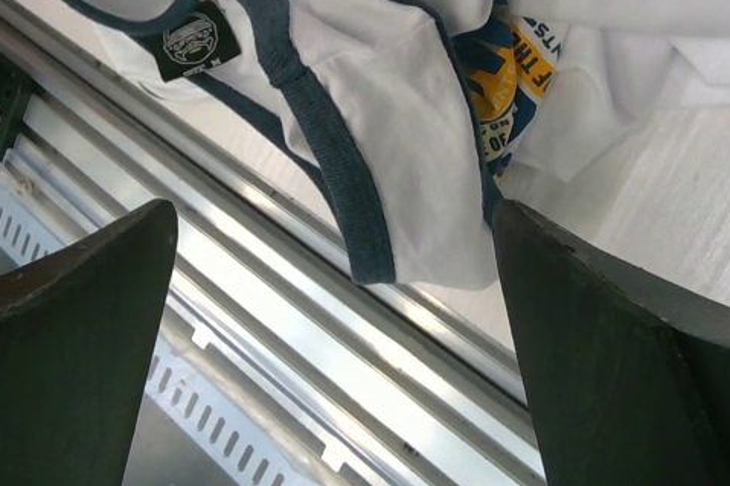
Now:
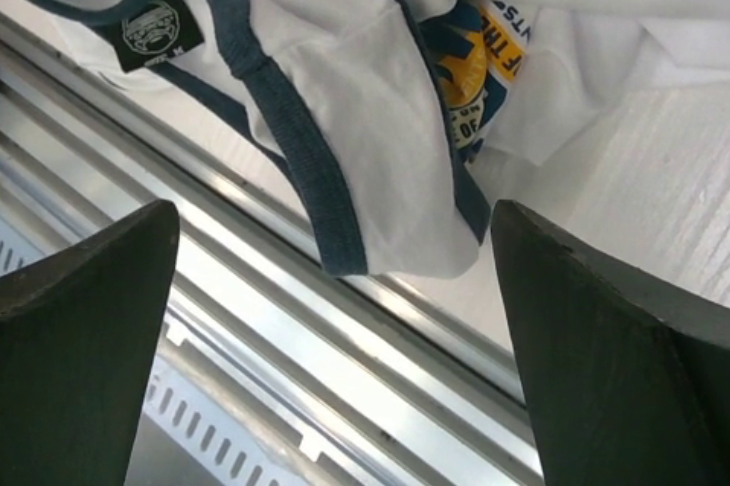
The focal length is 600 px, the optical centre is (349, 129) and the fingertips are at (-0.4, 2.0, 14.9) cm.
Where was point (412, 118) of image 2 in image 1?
[443, 129]
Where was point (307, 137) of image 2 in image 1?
[341, 146]
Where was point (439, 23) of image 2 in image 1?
[471, 38]
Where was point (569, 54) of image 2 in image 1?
[599, 71]
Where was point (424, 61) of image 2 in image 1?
[456, 75]
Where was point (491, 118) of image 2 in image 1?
[520, 132]
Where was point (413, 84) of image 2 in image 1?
[445, 97]
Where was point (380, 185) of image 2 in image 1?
[410, 194]
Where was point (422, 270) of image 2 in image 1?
[450, 280]
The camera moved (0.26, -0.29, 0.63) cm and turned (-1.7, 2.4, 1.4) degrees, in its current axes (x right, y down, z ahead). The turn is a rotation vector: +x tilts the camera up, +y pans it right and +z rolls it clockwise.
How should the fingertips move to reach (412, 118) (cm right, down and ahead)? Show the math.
Same point in image 1: (443, 129)
Lens distortion: small
With the camera's turn undone = (443, 129) rotated by (1.7, -2.4, -1.4) degrees = (417, 109)
Shift in y = 109 - 118 = -9 px, too small to triangulate
Depth ≈ 18.6 cm
Right of the camera = (x - centre x) × depth / focal length = (412 - 349) × 18.6 / 600 = 2.0 cm
Down from the camera = (y - centre y) × depth / focal length = (118 - 129) × 18.6 / 600 = -0.3 cm
From the fingertips = (right, down, depth) - fingertips = (2.0, -0.3, 18.6) - (-0.4, 2.0, 14.9) = (2.4, -2.3, 3.7) cm
If I closed now, would that point be between the fingertips? no
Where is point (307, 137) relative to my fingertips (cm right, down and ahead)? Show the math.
Same point in image 1: (341, 146)
Lens distortion: small
With the camera's turn undone = (341, 146) rotated by (1.7, -2.4, -1.4) degrees = (316, 129)
Shift in x = 316 - 307 = 9 px, too small to triangulate
Depth ≈ 18.7 cm
Right of the camera = (x - centre x) × depth / focal length = (307 - 349) × 18.7 / 600 = -1.3 cm
Down from the camera = (y - centre y) × depth / focal length = (137 - 129) × 18.7 / 600 = 0.2 cm
From the fingertips = (right, down, depth) - fingertips = (-1.3, 0.2, 18.7) - (-0.4, 2.0, 14.9) = (-0.9, -1.8, 3.8) cm
If I closed now, would that point be between the fingertips? no
